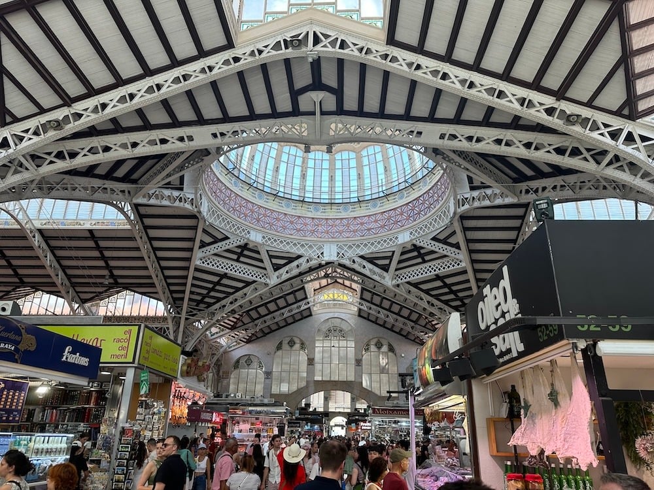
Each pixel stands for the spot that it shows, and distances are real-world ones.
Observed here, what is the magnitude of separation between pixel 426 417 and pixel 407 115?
9.71m

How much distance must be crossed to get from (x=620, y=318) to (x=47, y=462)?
344 inches

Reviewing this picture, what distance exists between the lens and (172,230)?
21.1 metres

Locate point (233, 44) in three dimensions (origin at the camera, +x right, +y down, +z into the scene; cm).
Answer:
(-228, -486, 1055)

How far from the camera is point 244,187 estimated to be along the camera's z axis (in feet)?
77.9

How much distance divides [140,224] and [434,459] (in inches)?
634

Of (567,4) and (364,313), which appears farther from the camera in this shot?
(364,313)

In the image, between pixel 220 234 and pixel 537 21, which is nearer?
pixel 537 21

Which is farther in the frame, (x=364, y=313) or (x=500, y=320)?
(x=364, y=313)

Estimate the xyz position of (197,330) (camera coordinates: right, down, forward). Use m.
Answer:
(-8.37, 5.57, 28.19)

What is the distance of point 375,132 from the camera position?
1313cm

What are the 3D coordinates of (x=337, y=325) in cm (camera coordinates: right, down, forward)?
(97, 719, 3906)

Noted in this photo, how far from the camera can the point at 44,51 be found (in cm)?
924

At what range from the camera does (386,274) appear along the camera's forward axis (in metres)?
24.5

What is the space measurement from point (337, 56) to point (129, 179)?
10322mm

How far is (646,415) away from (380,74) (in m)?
10.0

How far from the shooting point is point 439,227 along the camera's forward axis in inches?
792

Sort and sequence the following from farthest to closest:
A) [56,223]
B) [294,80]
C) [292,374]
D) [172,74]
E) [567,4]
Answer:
[292,374]
[56,223]
[294,80]
[172,74]
[567,4]

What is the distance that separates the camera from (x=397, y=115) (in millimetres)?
12961

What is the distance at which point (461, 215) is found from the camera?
18797mm

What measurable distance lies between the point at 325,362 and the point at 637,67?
33.0m

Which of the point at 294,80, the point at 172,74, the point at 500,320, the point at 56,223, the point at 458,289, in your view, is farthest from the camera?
the point at 458,289

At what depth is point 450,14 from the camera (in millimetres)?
9211
